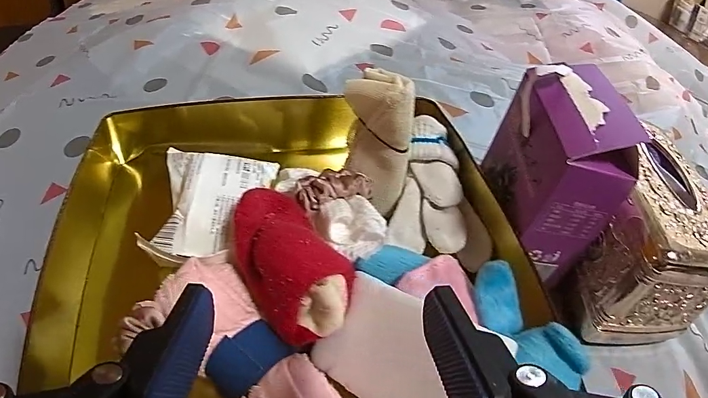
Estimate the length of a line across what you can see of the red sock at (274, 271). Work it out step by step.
Real span ≈ 4.5 cm
Opposite edges: (251, 293), (316, 234)
Span in the image = sqrt((316 - 251)^2 + (293 - 234)^2) = 88 px
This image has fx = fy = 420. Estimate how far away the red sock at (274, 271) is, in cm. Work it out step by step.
Distance from the camera = focal length * real span / span in the image = 420 * 4.5 / 88 = 21.5 cm
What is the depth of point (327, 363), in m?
0.198
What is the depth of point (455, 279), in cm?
20.9
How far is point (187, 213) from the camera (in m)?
0.250
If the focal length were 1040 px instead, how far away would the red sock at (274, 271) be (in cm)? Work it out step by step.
Distance from the camera = focal length * real span / span in the image = 1040 * 4.5 / 88 = 53.2 cm
